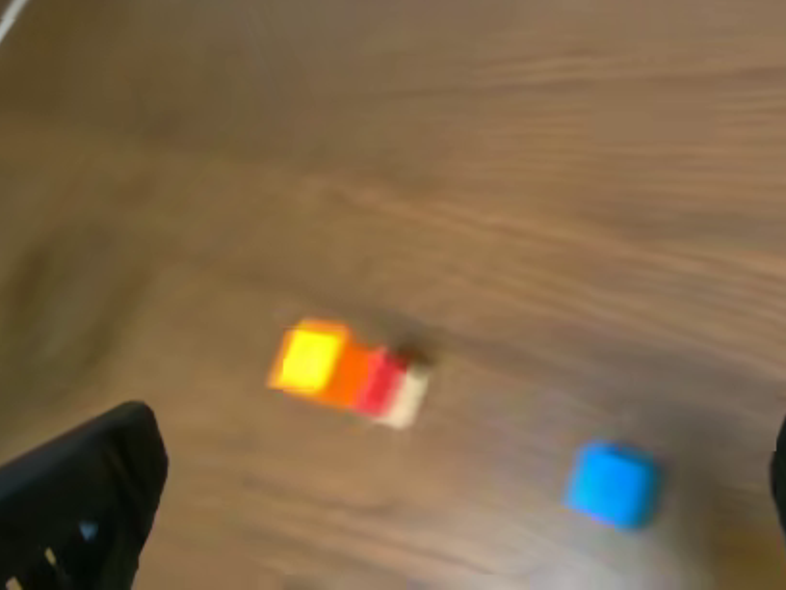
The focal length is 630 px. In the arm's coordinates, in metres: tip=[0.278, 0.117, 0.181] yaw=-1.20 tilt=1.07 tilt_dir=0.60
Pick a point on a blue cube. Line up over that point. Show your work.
Blue cube: at (615, 477)
Where the gripper would land: (644, 553)
Offset right in the picture ≈ -0.004 m
Offset up in the picture ≈ 0.025 m
Picture right, in the arm's axes = (cos(yaw), sin(yaw)) = (cos(-1.20), sin(-1.20)) = (0.362, -0.932)
Picture up, in the arm's axes = (-sin(yaw), cos(yaw)) = (0.932, 0.362)
Move = offset right * picture right + offset up * picture up = -0.004 * (0.362, -0.932) + 0.025 * (0.932, 0.362) = (0.022, 0.013) m
Target = tip + move = (0.278, 0.117) + (0.022, 0.013) = (0.300, 0.130) m
Length of the move = sqrt(0.022^2 + 0.013^2) = 0.026 m
Lined up already (within 0.02 m)? 0.026 >= 0.02, so no
